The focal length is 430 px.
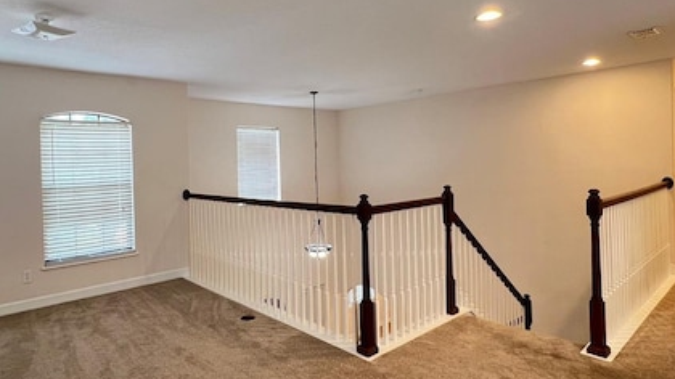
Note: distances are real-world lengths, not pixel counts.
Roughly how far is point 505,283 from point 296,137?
4.20 m

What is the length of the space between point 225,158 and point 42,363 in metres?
3.94

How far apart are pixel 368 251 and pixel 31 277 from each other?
3482 mm

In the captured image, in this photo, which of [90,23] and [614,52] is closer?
[90,23]

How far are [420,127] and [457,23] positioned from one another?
386cm

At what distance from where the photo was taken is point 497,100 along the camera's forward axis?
20.1 feet

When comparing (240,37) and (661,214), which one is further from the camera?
(661,214)

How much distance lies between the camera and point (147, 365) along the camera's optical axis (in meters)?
2.97

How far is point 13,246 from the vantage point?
4.02 m

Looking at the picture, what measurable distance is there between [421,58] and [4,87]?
4136mm

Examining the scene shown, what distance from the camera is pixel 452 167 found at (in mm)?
6723

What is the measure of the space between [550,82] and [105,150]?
553cm

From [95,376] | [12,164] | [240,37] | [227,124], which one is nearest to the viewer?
[95,376]

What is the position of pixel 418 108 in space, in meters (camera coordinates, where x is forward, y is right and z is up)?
(7.06, 1.31, 1.35)

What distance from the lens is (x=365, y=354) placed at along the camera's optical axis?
3.11 metres

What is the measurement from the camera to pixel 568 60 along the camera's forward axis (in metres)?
4.65

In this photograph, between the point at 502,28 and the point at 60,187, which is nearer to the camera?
the point at 502,28

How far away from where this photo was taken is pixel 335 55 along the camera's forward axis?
405 cm

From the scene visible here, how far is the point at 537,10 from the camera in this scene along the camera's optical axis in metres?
3.02

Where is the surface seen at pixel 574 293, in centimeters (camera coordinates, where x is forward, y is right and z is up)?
(563, 292, -127)

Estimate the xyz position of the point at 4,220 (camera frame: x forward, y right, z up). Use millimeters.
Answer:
(3948, -3259, -304)

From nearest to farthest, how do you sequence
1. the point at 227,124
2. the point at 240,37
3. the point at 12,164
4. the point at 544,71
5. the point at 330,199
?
the point at 240,37 < the point at 12,164 < the point at 544,71 < the point at 227,124 < the point at 330,199

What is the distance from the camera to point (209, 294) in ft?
14.9
